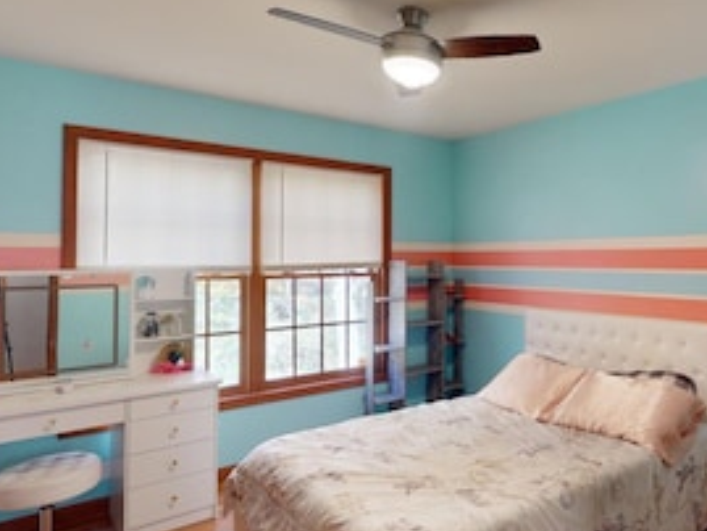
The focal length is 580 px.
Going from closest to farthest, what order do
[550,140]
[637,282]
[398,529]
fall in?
[398,529], [637,282], [550,140]

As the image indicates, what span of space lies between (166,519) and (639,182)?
3138 millimetres

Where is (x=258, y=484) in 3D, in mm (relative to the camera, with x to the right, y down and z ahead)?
(-328, 919, 2686)

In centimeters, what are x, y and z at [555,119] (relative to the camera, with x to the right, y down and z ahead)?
(141, -101, 372)

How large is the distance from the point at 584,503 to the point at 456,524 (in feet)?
1.85

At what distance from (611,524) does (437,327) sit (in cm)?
250

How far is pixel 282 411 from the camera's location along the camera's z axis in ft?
13.5

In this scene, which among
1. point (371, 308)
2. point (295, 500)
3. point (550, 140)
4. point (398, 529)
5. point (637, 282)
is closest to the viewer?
point (398, 529)

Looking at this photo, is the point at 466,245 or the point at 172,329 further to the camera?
the point at 466,245

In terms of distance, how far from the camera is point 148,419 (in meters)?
3.37

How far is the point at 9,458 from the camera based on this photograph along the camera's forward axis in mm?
3515

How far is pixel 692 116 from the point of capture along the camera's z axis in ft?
9.15

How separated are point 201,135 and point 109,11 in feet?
3.93

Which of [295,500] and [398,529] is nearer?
[398,529]

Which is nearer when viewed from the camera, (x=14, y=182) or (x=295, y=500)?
(x=295, y=500)

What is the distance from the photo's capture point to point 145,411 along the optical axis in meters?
3.36

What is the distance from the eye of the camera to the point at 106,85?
144 inches

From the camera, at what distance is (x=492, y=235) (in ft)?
14.3

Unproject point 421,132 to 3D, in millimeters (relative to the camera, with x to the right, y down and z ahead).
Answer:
(599, -1045, 4534)

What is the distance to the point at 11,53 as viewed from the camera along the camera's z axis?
3.38 m

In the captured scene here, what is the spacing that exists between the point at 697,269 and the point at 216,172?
295 cm

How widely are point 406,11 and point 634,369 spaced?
2288mm

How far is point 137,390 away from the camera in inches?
134
